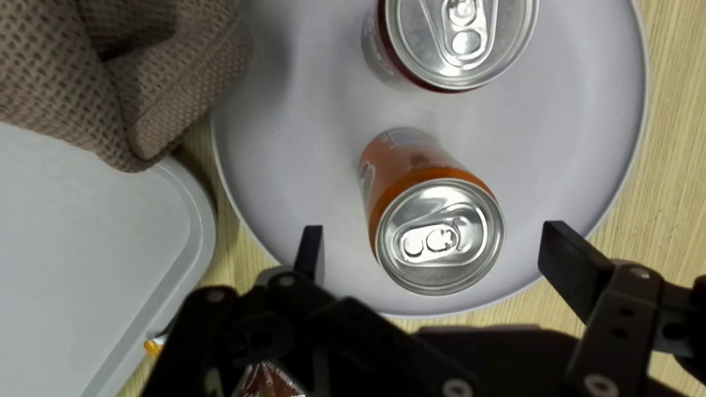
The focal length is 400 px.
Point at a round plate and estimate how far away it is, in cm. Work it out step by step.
Location: (309, 200)
Endpoints: (216, 158), (633, 158)
Span in the image = 633 − 216 = 417 px
True span ≈ 26.4 cm
Depth = focal length × true span ÷ span in the image = 400 × 26.4 ÷ 417 = 25.3 cm
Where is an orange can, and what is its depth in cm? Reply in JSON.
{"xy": [427, 212], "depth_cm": 16.3}
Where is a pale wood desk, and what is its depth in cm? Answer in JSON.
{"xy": [675, 138], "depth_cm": 27.1}
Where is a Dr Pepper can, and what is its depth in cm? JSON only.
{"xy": [460, 44], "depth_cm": 14.2}
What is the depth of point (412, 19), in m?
0.140
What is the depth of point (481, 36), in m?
0.142
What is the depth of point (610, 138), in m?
0.260
